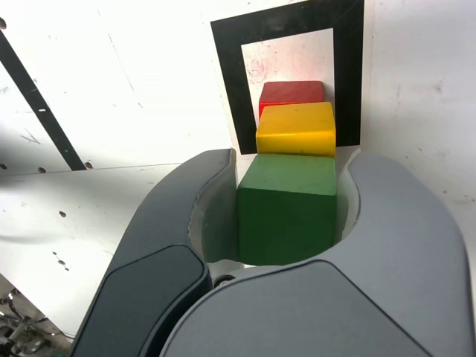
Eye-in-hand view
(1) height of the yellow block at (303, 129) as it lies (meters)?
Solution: ~0.085 m
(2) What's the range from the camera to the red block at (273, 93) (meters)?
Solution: ~0.195 m
